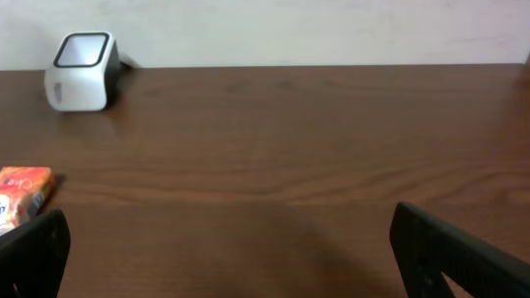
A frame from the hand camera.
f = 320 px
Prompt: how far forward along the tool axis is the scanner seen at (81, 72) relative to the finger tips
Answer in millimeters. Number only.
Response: 368

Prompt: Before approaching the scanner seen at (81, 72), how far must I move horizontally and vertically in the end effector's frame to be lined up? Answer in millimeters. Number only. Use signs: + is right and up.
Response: -206, -56

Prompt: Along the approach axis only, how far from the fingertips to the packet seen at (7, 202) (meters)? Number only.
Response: 0.152

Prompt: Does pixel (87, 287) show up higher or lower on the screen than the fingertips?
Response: lower

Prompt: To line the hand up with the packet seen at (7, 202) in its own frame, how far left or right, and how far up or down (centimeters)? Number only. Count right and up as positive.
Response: -19.3, -11.2

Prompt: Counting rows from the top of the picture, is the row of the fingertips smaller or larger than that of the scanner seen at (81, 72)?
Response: larger

